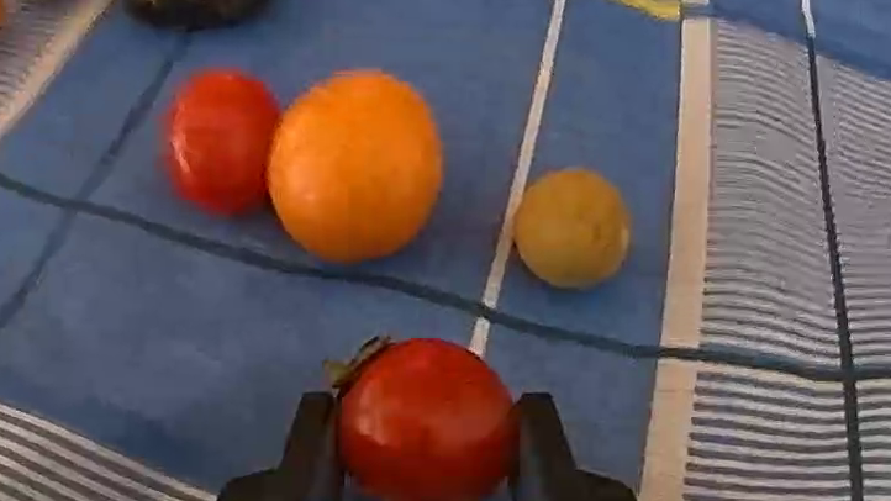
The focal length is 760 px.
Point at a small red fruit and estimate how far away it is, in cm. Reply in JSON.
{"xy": [225, 116], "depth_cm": 15.4}
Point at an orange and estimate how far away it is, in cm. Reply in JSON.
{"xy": [354, 156], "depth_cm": 14.1}
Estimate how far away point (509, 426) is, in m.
0.110
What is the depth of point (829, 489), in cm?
12.5
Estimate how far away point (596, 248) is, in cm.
14.4
